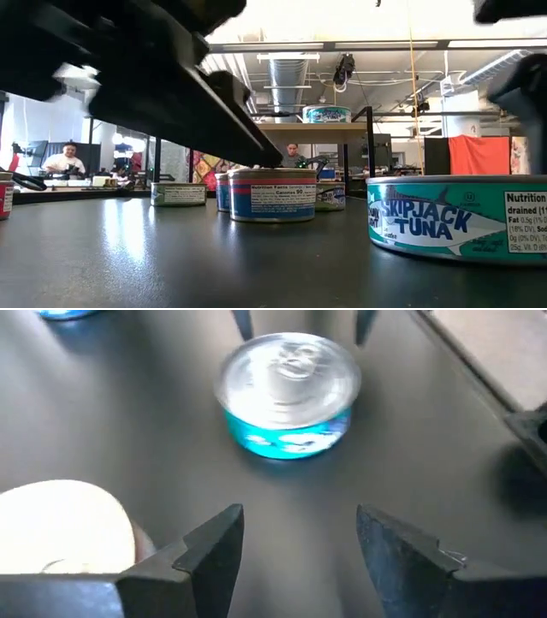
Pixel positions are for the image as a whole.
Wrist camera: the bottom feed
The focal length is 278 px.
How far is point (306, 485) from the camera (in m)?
0.164
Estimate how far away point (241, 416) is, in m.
0.152
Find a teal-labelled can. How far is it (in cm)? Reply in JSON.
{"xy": [291, 395], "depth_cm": 15.4}
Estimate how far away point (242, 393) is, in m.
0.158
